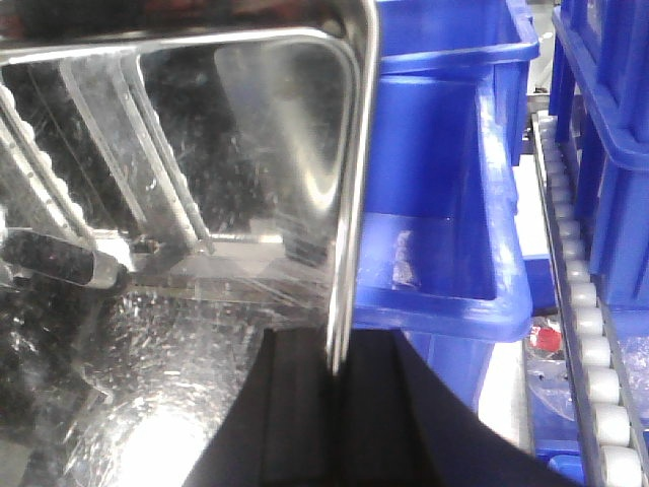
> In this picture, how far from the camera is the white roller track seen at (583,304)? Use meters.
0.488 m
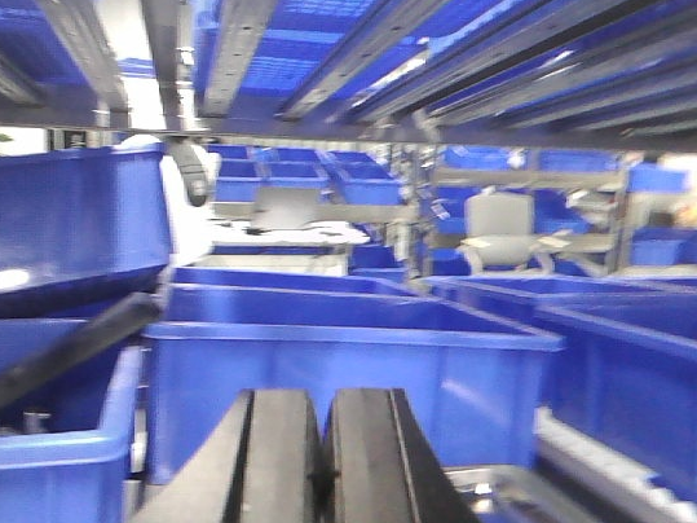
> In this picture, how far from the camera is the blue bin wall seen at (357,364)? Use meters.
0.726 m
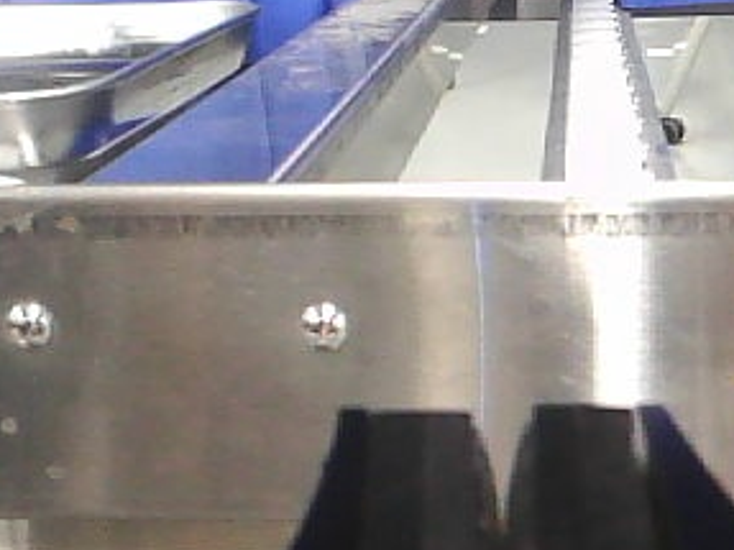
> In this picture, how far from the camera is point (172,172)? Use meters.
0.292 m
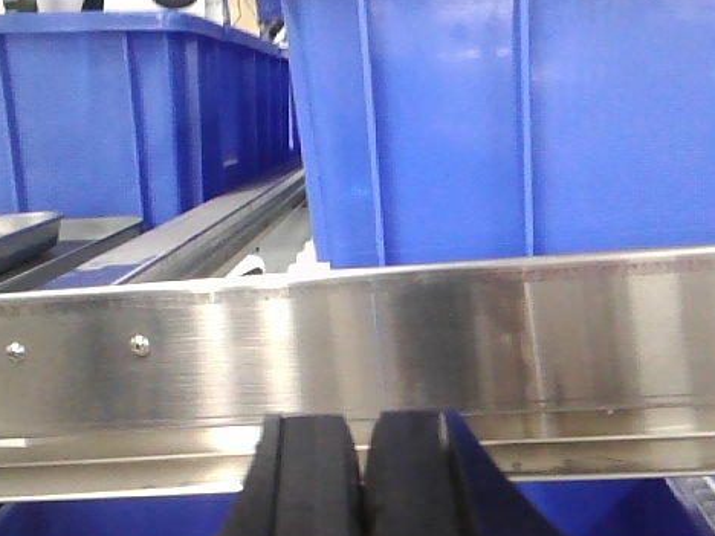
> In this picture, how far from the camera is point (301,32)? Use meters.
0.318 m
